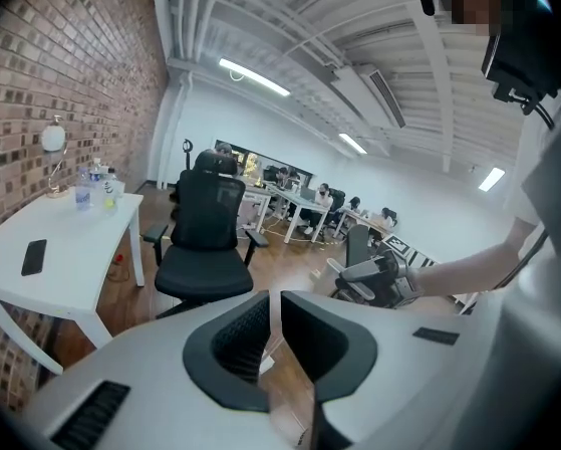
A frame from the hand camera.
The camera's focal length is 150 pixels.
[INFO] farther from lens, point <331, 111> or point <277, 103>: Point <331, 111>.
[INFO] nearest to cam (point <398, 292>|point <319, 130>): Point <398, 292>.
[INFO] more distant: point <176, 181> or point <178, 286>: Point <176, 181>.
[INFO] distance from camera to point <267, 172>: 351 centimetres.
